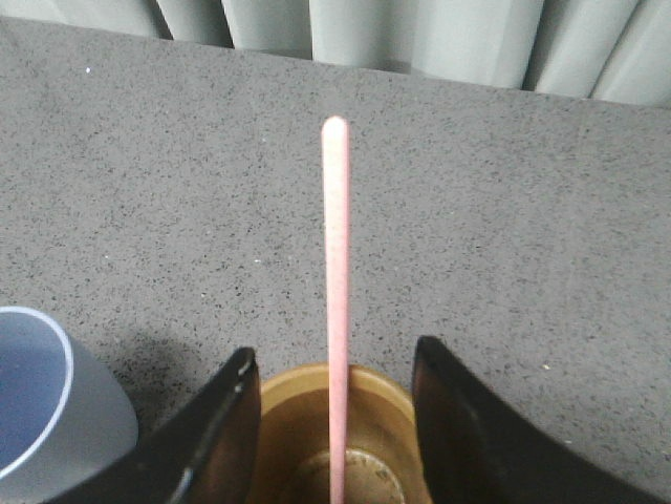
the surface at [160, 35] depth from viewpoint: 51.9 centimeters
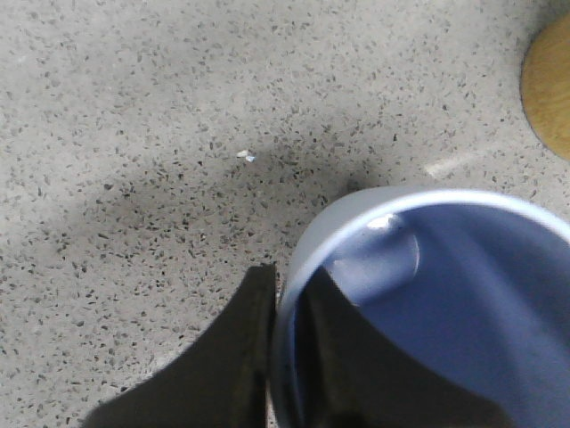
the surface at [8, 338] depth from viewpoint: 18.6 centimeters
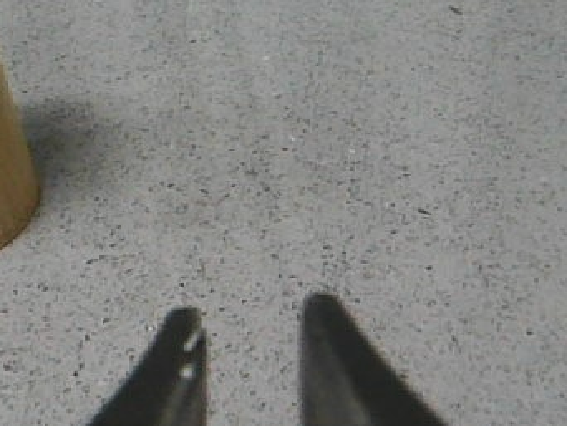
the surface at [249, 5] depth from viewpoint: 50.9 centimeters
